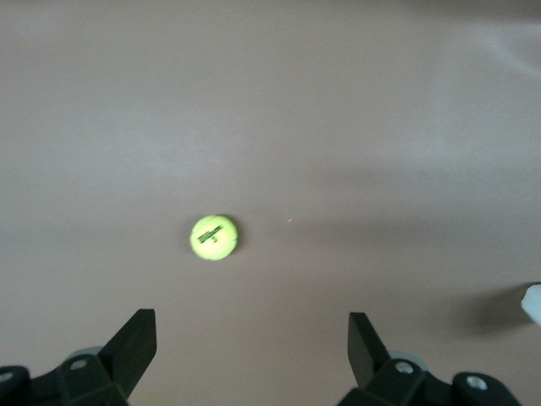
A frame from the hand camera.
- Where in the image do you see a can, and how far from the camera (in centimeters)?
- Not visible
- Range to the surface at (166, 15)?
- Roughly 50.2 centimetres
